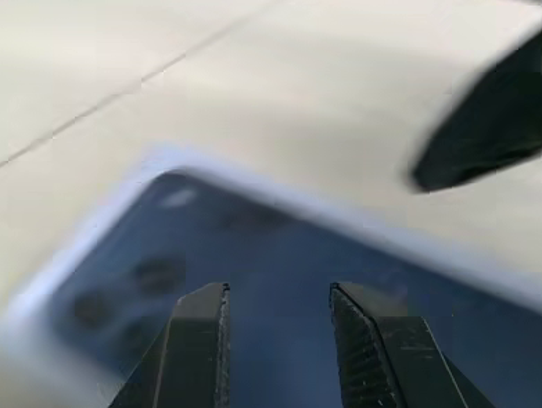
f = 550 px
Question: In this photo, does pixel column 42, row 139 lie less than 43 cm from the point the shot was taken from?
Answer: Yes

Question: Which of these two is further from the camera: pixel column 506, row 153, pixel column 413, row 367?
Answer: pixel column 506, row 153

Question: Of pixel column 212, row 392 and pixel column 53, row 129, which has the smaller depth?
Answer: pixel column 212, row 392

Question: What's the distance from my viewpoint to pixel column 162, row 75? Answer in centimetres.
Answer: 34.5

